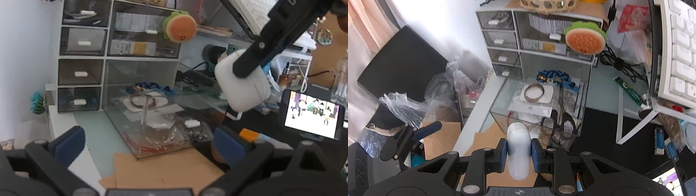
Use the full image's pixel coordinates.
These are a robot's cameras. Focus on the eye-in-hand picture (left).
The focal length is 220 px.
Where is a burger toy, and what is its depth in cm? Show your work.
Pixel: (179, 28)
Opposite edges: (168, 39), (191, 15)
Apparent size = sqrt((191 - 168)**2 + (39 - 15)**2) = 33 px
Real size ~ 5.6 cm
Distance = focal length * real size / apparent size = 220 * 5.6 / 33 = 37.3 cm
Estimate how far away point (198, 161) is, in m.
0.269
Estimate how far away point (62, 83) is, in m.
0.316
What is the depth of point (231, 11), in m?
0.378
